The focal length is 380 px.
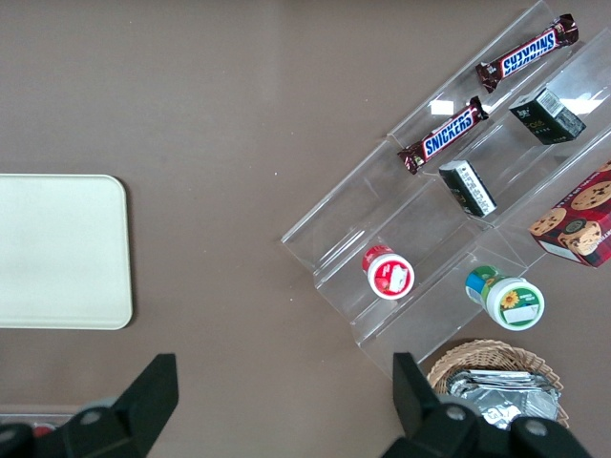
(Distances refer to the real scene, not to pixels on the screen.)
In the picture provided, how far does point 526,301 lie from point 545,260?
27.6 cm

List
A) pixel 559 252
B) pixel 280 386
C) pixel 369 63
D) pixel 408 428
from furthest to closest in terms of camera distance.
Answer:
pixel 280 386, pixel 369 63, pixel 559 252, pixel 408 428

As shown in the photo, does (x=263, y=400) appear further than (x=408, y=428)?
Yes

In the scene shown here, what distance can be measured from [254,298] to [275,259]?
0.07 metres

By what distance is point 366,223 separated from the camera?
59.4 centimetres

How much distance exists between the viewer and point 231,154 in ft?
1.92

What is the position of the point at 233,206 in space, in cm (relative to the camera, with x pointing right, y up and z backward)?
(-12.3, 3.1, -59.8)

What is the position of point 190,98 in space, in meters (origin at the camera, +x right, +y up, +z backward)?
(-0.183, 0.193, -0.576)

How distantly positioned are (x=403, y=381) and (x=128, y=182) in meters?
0.58

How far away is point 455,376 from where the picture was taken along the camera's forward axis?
594 mm

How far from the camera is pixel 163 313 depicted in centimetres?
62.6

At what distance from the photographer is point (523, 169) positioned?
57.3 cm

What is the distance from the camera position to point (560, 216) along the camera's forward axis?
419 millimetres

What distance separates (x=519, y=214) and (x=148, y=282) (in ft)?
1.83

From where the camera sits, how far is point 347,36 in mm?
560

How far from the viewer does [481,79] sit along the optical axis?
533 millimetres

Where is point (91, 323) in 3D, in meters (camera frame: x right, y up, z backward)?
(-0.364, -0.162, -0.630)

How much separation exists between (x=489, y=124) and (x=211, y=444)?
0.69 meters

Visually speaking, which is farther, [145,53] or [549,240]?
[145,53]

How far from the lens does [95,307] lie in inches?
24.66

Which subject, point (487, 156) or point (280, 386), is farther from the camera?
point (280, 386)

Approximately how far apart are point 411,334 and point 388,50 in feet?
1.36

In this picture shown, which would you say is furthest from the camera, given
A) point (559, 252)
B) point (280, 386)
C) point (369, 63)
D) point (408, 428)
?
point (280, 386)
